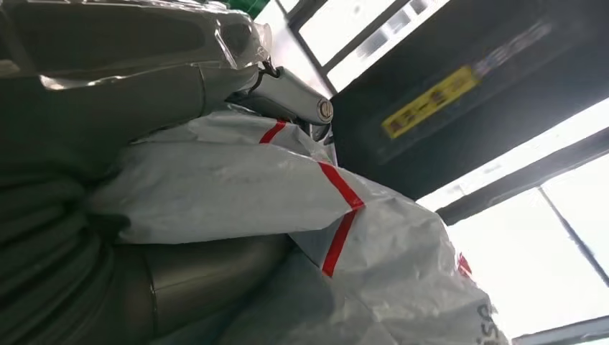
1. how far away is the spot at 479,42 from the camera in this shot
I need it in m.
About 0.256 metres
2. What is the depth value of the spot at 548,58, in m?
About 0.237 metres
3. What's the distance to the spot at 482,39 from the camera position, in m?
About 0.255 metres
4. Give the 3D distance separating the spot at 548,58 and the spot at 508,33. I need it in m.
About 0.035 metres
